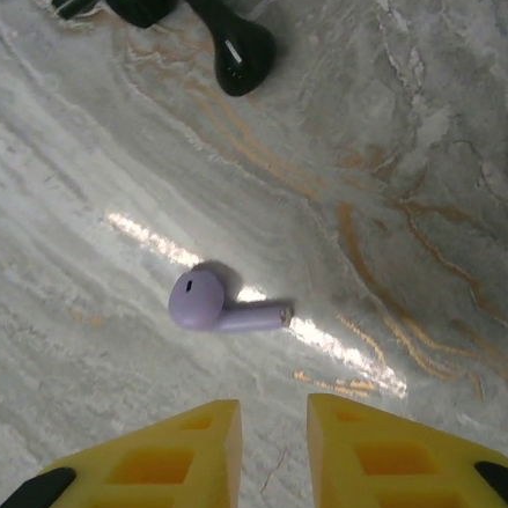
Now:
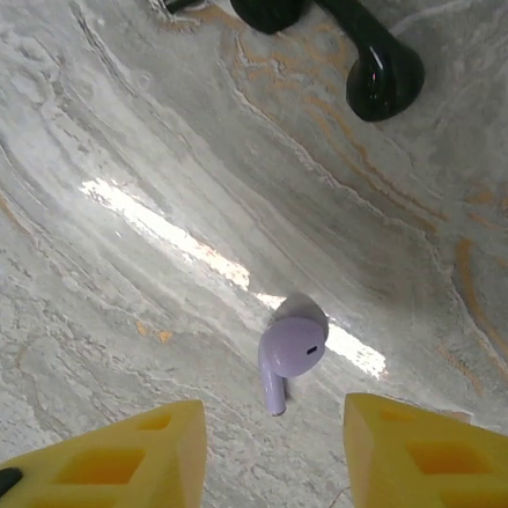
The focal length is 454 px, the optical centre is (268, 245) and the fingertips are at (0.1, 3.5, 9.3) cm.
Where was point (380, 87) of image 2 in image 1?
[239, 65]
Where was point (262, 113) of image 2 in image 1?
[153, 102]
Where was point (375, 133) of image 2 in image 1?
[250, 109]
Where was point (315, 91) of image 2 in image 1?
[194, 77]
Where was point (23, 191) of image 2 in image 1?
out of view
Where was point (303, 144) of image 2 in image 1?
[191, 126]
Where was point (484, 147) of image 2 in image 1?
[347, 113]
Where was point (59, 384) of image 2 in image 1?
[11, 376]
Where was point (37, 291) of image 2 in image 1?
out of view
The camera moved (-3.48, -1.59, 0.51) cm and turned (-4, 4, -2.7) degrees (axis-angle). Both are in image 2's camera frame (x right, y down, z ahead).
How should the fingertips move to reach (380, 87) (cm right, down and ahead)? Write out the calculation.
Match in image 1: (239, 65)
Lens distortion: small
Without the rotation = (239, 65) rotated by (4, -4, 2.7) degrees = (215, 24)
Disparity in x = 215 − 380 = -165 px
Pixels from centre = 215 − 268 = -53 px
Depth = (focal length × move right − pixels from centre × move ahead) / disparity = (454 × (-3.48) − (-53) × 0.51) / (-165) = (-1579.92 − (-27.03)) / (-165) = -1552.89 / (-165) = 9.4 cm
Right of the camera = (x − centre x) × depth / focal length = (380 − 268) × 9.4 / 454 = 2.3 cm
Down from the camera = (y − centre y) × depth / focal length = (87 − 245) × 9.4 / 454 = -3.3 cm
Offset = (right, down, depth) − fingertips = (2.3, -3.3, 9.4) − (0.1, 3.5, 9.3) = (2.2, -6.8, 0.1) cm
Between the fingers? no
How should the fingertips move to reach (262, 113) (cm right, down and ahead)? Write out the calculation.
Match in image 1: (153, 102)
Lens distortion: small
Without the rotation = (153, 102) rotated by (4, -4, 2.7) degrees = (123, 57)
Disparity in x = 123 − 262 = -139 px
Pixels from centre = 123 − 268 = -145 px
Depth = (focal length × move right − pixels from centre × move ahead) / disparity = (454 × (-3.48) − (-145) × 0.51) / (-139) = (-1579.92 − (-73.95)) / (-139) = -1505.97 / (-139) = 10.8 cm
Right of the camera = (x − centre x) × depth / focal length = (262 − 268) × 10.8 / 454 = -0.1 cm
Down from the camera = (y − centre y) × depth / focal length = (113 − 245) × 10.8 / 454 = -3.1 cm
Offset = (right, down, depth) − fingertips = (-0.1, -3.1, 10.8) − (0.1, 3.5, 9.3) = (-0.2, -6.6, 1.5) cm
Between the fingers? no
